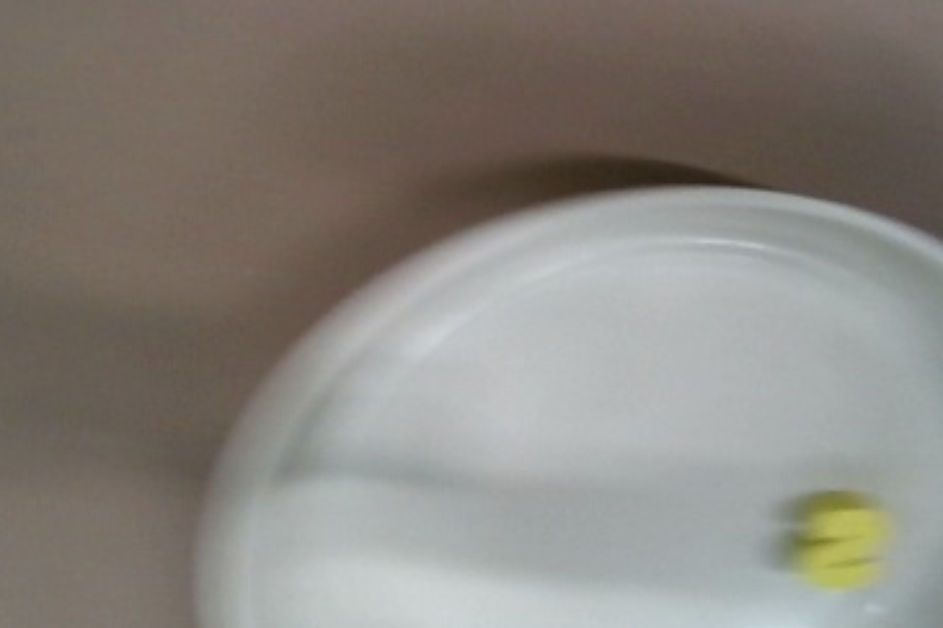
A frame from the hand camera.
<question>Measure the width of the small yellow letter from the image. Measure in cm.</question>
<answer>2.2cm</answer>
